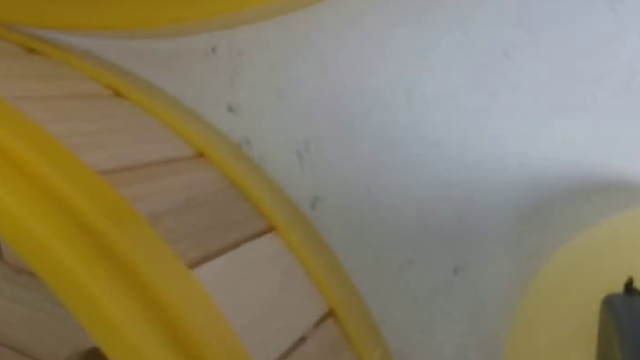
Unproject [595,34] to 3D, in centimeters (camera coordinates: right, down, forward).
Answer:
(5.0, -2.6, 14.6)

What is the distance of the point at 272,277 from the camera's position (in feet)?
0.45

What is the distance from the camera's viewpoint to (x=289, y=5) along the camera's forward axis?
15.5 centimetres

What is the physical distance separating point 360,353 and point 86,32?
80 millimetres

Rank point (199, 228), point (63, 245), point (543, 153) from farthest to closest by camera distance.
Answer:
point (543, 153) → point (199, 228) → point (63, 245)

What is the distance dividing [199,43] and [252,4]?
25mm

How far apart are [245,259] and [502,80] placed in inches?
2.31

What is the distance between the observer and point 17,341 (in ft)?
0.49

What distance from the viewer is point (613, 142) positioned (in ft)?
0.48

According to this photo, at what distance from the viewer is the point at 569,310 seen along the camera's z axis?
0.444ft

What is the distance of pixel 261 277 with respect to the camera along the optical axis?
133mm

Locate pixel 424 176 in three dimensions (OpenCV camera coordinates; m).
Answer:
(0.020, -0.001, 0.159)

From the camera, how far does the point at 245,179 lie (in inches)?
6.08

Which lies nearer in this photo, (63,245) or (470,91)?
(63,245)

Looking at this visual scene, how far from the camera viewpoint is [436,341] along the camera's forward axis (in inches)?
6.33

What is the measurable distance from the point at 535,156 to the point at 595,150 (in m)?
0.01

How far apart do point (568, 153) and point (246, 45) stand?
6.7 centimetres

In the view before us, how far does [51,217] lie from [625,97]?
9.9cm

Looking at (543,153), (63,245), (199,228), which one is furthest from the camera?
(543,153)

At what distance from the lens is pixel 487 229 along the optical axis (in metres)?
0.16

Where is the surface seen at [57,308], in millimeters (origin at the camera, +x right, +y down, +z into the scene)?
(-44, 22, 146)

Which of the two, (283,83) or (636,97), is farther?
(283,83)

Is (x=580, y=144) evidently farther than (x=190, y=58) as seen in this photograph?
No
